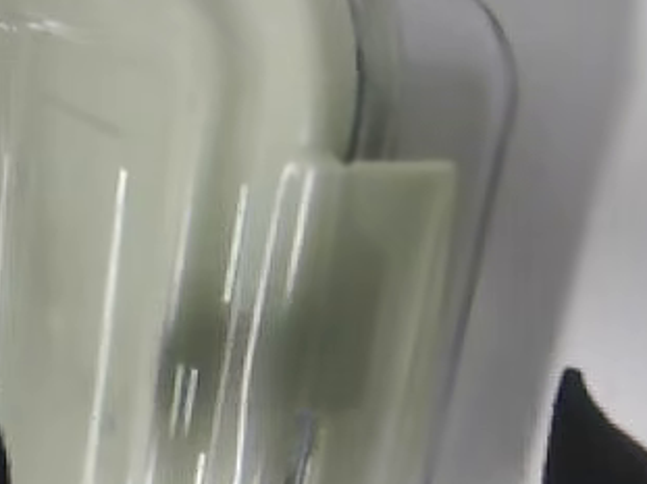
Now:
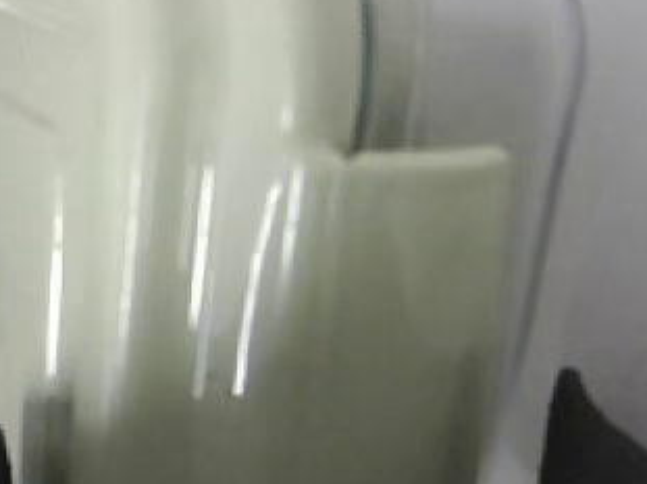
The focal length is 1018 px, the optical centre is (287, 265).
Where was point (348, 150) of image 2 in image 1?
[345, 159]
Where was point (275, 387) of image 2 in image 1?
[288, 324]
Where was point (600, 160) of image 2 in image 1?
[525, 175]
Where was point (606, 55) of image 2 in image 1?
[532, 96]
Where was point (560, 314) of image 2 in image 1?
[493, 293]
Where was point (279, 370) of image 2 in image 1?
[291, 312]
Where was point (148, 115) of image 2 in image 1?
[203, 129]
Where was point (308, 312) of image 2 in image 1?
[313, 271]
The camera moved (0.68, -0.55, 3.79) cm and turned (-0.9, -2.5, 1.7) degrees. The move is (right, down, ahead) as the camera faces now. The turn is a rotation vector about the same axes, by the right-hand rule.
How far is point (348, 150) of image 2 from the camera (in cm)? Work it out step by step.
Match in image 1: (345, 159)
Lens distortion: small
Corrected for the turn = (345, 159) rotated by (0.9, 2.5, -1.7) degrees = (386, 140)
Parallax in x = 386 - 348 = 38 px
Pixels from centre = 386 - 287 = 99 px
Depth = (focal length * move right - pixels from centre * move ahead) / parallax = (1018 * 0.68 - 99 * 3.79) / 38 = (692.24 - 375.21) / 38 = 317.03 / 38 = 8.3 cm
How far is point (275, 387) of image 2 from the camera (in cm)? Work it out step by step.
Match in image 1: (288, 324)
Lens distortion: small
Corrected for the turn = (288, 324) rotated by (0.9, 2.5, -1.7) degrees = (334, 307)
Parallax in y = 307 - 387 = -80 px
Pixels from centre = 307 - 265 = 42 px
Depth = (focal length * move down - pixels from centre * move ahead) / parallax = (1018 * (-0.55) - 42 * 3.79) / (-80) = (-559.9 - 159.18) / (-80) = -719.08 / (-80) = 9.0 cm
